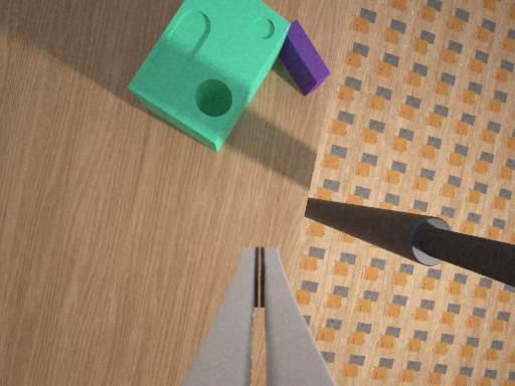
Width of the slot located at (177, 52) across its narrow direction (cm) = 3.7 centimeters
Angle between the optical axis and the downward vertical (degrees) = 8 degrees
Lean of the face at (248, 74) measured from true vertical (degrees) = 90 degrees
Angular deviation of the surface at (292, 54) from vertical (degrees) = 1 degree
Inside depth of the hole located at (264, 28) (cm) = 0.3 centimeters
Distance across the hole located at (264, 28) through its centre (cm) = 2.7 centimeters
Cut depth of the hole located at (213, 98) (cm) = 5.6 centimeters
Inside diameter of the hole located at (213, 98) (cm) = 4.6 centimeters
